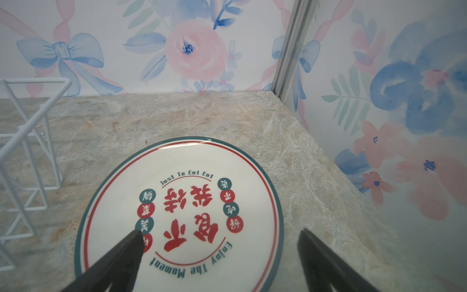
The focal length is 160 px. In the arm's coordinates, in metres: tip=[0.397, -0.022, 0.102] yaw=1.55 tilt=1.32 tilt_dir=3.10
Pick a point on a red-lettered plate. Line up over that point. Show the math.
Red-lettered plate: pixel (190, 192)
Spot straight below the gripper: (213, 276)
Gap right in the picture ≈ -0.032 m
Gap up in the picture ≈ 0.081 m
Picture right, in the arm's axes = (cos(yaw), sin(yaw)) = (cos(1.55), sin(1.55)) = (0.021, 1.000)
Picture up, in the arm's axes = (-sin(yaw), cos(yaw)) = (-1.000, 0.021)
Move = gap right × picture right + gap up × picture up = -0.032 × (0.021, 1.000) + 0.081 × (-1.000, 0.021) = (-0.082, -0.030) m
Goal = tip + move = (0.397, -0.022) + (-0.082, -0.030) = (0.315, -0.052) m
Distance to move = √((-0.082)² + (-0.030)²) = 0.087 m
Lined up already (within 0.02 m)? 0.087 ≥ 0.02, so no
